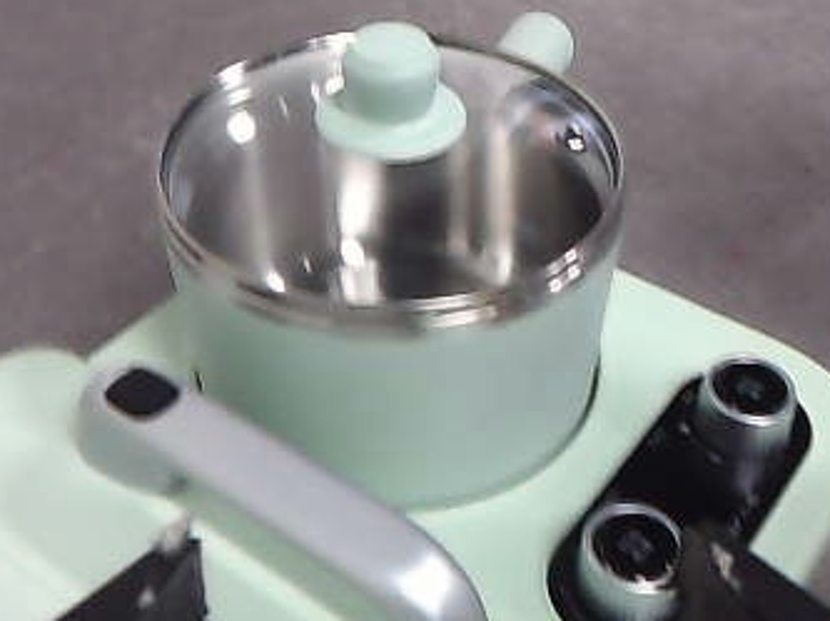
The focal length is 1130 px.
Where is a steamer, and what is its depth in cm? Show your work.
Position in the image: (377, 370)
Opposite edges: (173, 265), (614, 265)
Size in pixels = 614 - 173 = 441 px
Physical size ≈ 14.0 cm
Depth = focal length × physical size / size in pixels = 1130 × 14.0 / 441 = 35.9 cm
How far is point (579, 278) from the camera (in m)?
0.350
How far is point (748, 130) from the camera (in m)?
0.656
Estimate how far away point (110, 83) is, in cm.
68.4
